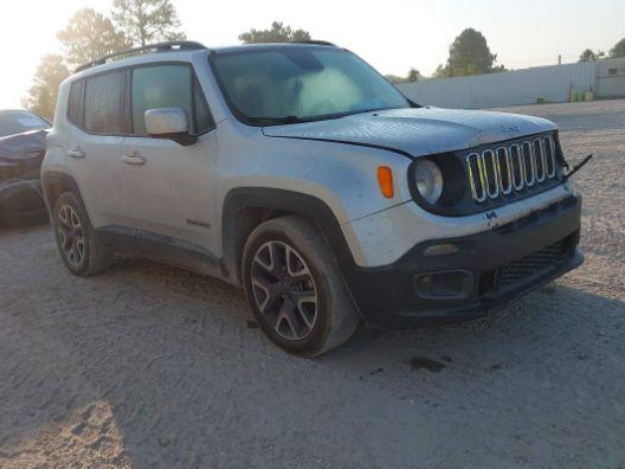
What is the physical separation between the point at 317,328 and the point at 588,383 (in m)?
1.40

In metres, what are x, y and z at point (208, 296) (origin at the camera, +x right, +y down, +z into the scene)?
(-0.82, 0.49, 4.68)

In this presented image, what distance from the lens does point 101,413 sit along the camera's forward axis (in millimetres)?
3084

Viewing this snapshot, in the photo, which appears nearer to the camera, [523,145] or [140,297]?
[523,145]

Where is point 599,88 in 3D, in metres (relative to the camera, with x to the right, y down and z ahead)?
(20.85, -10.63, 43.58)

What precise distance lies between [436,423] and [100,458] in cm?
155

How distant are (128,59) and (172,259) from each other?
5.41 ft

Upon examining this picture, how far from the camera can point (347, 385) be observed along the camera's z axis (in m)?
3.19

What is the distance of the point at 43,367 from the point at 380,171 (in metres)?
2.41

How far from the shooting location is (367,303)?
3.07 meters

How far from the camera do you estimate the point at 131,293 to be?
16.1 feet

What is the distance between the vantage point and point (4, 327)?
436cm

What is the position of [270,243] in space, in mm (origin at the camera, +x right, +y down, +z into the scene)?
(-242, 51, 3415)

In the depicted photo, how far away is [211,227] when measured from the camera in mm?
3803

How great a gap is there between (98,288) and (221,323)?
5.20 ft

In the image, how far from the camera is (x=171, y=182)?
13.2 ft

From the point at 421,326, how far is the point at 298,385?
744 millimetres

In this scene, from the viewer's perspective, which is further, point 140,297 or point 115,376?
point 140,297

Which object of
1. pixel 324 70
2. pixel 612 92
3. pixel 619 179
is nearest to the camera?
pixel 324 70

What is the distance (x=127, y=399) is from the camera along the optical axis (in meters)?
3.21

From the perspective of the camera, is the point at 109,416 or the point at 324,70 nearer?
the point at 109,416

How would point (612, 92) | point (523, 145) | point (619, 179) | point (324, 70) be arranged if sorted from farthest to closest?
1. point (612, 92)
2. point (619, 179)
3. point (324, 70)
4. point (523, 145)

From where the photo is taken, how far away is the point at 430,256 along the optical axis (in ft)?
9.53
